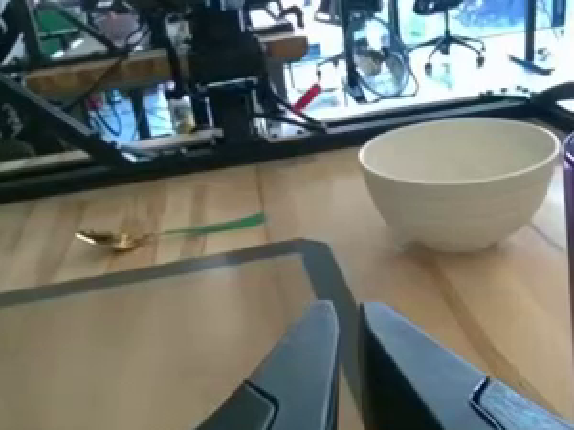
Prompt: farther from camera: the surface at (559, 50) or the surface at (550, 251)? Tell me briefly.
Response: The surface at (559, 50), by depth.

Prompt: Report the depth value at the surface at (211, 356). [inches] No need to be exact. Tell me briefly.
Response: 16 inches.

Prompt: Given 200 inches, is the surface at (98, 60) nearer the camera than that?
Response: Yes

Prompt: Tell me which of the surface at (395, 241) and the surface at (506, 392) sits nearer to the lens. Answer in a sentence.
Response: The surface at (506, 392) is nearer.

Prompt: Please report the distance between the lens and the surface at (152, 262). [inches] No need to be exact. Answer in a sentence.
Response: It's roughly 21 inches from the lens.

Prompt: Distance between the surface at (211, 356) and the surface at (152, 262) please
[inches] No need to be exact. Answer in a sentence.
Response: My estimate is 6 inches.

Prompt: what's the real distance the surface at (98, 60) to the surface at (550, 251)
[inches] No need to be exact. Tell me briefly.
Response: Around 61 inches, point to point.

